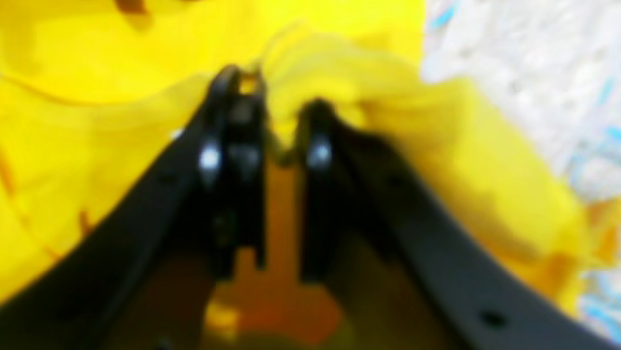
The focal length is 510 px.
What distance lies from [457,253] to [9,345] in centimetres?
5.4

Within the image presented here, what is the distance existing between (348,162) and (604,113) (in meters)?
0.252

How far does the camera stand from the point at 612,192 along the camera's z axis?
0.294m

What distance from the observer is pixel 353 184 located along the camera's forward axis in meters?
0.085

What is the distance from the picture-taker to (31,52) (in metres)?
0.225

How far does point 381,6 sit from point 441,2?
3.6cm

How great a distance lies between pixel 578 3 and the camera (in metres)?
0.276

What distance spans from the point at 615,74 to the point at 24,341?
0.313 metres

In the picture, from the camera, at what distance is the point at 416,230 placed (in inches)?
2.87

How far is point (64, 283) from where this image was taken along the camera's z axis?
6.2 centimetres

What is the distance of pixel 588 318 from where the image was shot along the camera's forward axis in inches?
11.80

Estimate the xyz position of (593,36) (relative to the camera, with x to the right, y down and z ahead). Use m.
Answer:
(0.153, -0.075, 0.280)

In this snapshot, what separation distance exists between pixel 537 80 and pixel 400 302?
0.803 feet

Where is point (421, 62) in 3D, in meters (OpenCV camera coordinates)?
(0.057, -0.059, 0.265)

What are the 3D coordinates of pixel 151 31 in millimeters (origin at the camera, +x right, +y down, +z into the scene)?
(-74, -67, 227)

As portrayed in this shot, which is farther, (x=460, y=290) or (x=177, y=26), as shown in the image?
(x=177, y=26)

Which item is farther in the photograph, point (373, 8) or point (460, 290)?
point (373, 8)

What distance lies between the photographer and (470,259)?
69 mm

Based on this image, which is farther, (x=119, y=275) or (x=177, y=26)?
(x=177, y=26)

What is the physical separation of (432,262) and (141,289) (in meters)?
0.037

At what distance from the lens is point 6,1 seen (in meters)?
0.221
